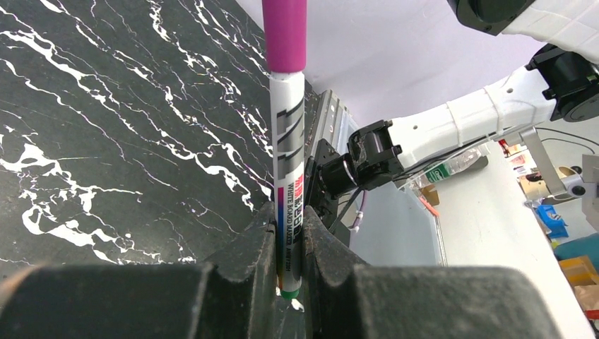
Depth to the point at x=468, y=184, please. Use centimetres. Roughly 278.5 centimetres.
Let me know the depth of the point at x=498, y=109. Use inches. Roughly 15.3 inches.
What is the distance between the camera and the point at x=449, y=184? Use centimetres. Roughly 293.0 centimetres.
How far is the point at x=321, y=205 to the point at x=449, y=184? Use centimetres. Roughly 283.3 centimetres.
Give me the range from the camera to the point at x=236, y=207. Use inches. Roughly 14.8 inches.
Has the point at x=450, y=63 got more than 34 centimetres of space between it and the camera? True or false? True.
